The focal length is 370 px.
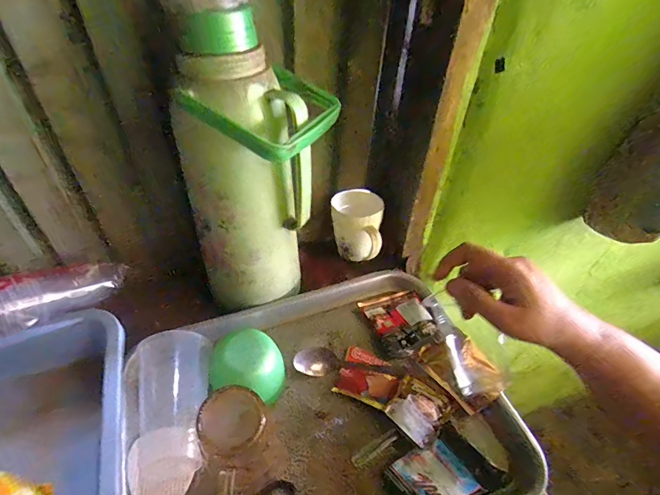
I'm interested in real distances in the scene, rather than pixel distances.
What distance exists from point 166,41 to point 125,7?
0.045m

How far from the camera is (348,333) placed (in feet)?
1.710

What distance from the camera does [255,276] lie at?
19.11 inches

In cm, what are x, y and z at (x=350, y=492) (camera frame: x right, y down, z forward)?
(2.1, 27.1, 39.4)

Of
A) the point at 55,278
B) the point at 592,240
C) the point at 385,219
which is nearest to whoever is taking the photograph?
the point at 55,278

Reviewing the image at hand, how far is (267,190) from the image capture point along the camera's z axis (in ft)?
1.363

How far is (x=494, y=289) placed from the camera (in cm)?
32.8

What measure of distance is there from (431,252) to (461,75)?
0.279 meters

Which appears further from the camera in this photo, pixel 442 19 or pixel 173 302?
pixel 173 302

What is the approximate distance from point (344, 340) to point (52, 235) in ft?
1.410

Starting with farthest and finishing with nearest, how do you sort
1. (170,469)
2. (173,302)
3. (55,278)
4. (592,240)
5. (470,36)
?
(592,240)
(173,302)
(55,278)
(470,36)
(170,469)

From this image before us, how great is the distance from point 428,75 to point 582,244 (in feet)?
1.975

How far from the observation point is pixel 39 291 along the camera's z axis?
1.489ft

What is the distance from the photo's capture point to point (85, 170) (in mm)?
463

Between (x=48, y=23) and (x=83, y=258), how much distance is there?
0.295 meters

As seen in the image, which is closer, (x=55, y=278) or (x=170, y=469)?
(x=170, y=469)

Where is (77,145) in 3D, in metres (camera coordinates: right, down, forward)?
(-0.306, -0.122, 0.444)

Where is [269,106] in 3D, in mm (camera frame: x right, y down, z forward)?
(-62, -140, 383)

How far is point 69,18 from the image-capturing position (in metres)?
0.372

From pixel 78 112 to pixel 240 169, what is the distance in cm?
20.7

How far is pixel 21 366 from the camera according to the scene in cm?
46.0

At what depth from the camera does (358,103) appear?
0.559 m

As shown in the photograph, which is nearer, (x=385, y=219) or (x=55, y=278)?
(x=55, y=278)
